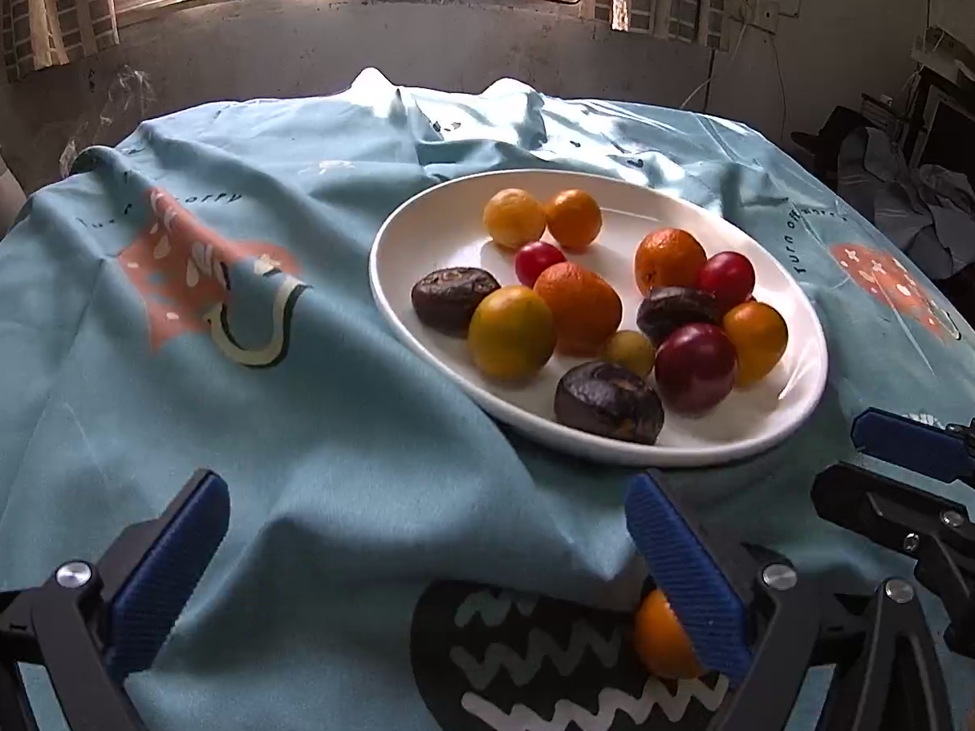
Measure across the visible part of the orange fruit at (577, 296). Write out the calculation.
Actual size ≈ 4.3 cm
Opposite edges: (563, 262), (600, 348)
Apparent size = √((600 − 563)² + (348 − 262)²) = 94 px
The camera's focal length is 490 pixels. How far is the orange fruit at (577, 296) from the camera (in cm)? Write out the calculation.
Distance from the camera = focal length × actual size ÷ apparent size = 490 × 4.3 ÷ 94 = 22.4 cm
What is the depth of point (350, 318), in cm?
19.2
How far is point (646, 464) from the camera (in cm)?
15.2
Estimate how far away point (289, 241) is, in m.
0.29
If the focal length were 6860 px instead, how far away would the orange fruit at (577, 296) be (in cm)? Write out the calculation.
Distance from the camera = focal length × actual size ÷ apparent size = 6860 × 4.3 ÷ 94 = 313.8 cm
